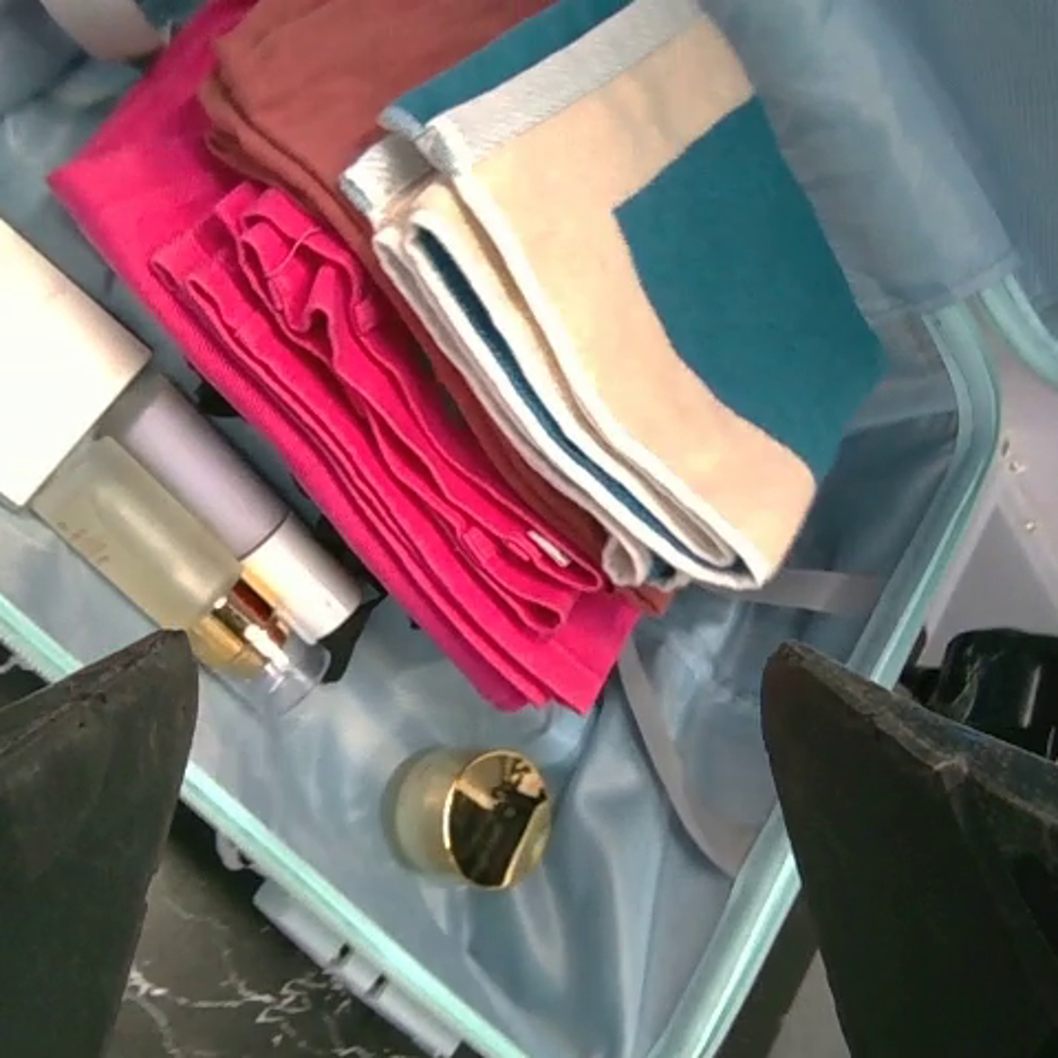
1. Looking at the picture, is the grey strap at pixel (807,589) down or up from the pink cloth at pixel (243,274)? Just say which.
Down
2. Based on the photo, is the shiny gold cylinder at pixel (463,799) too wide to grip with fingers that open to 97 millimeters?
No
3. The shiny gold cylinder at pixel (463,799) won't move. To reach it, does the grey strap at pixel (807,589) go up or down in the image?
Down
